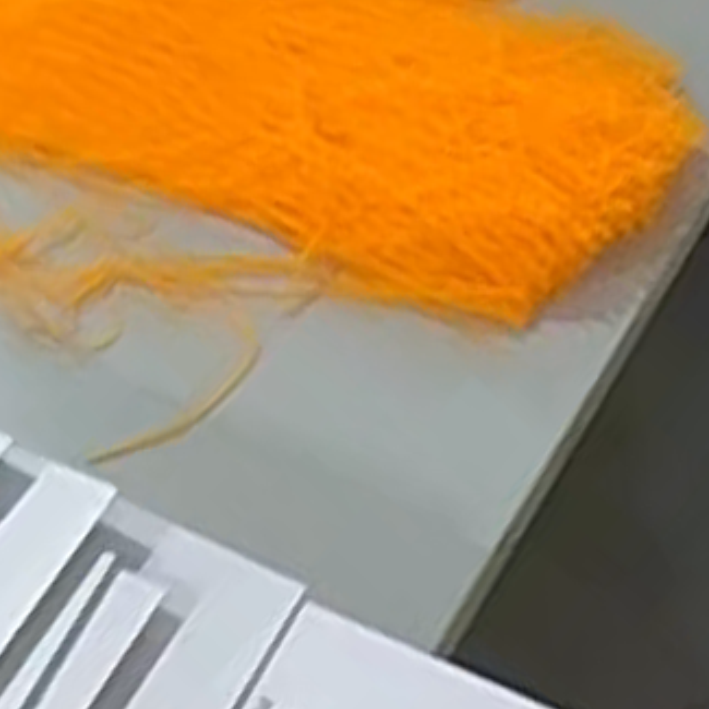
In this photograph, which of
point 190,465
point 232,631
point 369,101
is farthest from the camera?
point 369,101

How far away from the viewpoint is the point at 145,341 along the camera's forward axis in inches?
21.34

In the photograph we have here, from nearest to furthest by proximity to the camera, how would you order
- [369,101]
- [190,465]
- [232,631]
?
[232,631] → [190,465] → [369,101]

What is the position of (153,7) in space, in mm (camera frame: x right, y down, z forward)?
(-73, -126, 597)

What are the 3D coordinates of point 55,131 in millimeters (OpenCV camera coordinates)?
(-109, -81, 591)

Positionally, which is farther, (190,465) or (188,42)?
(188,42)

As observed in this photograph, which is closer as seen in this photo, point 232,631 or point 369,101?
point 232,631

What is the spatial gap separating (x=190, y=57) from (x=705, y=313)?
1217 mm

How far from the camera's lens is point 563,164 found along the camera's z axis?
1.801ft

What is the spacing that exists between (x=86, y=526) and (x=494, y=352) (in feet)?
0.581

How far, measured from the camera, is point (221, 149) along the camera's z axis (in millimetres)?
575

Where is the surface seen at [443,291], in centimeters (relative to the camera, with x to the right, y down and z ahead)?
(3.0, -2.1, 54.8)

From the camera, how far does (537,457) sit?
0.518 meters

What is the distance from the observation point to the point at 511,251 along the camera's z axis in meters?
0.544

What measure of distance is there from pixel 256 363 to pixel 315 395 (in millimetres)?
24

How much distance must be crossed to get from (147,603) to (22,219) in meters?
0.211

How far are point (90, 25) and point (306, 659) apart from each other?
0.946ft

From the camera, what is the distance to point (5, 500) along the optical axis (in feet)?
1.368

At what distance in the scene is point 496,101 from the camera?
1.850ft

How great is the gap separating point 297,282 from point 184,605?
172 millimetres

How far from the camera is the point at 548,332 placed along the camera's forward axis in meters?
0.548

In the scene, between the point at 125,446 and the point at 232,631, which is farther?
the point at 125,446

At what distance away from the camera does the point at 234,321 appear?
54.8cm
